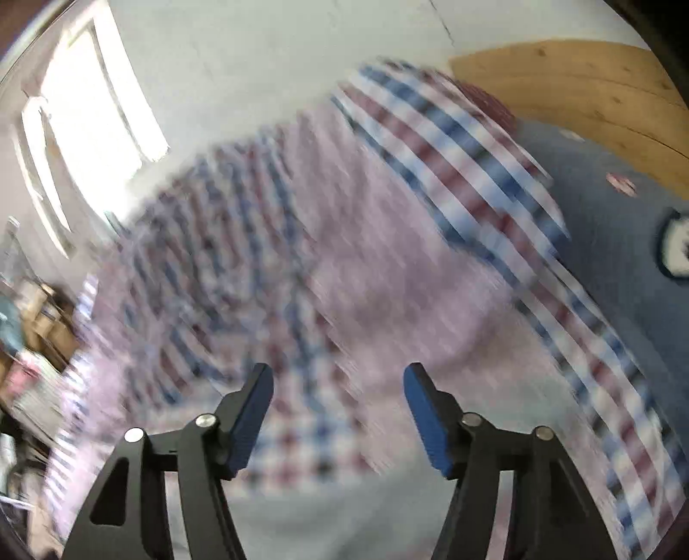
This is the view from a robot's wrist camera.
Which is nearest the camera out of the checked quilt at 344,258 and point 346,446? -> Point 346,446.
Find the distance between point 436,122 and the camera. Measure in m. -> Around 0.267 meters.
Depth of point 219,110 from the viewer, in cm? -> Around 69.6 centimeters.
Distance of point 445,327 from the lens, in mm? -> Around 313 millimeters.
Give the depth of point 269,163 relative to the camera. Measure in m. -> Around 0.533 meters.
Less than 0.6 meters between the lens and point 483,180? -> Yes.
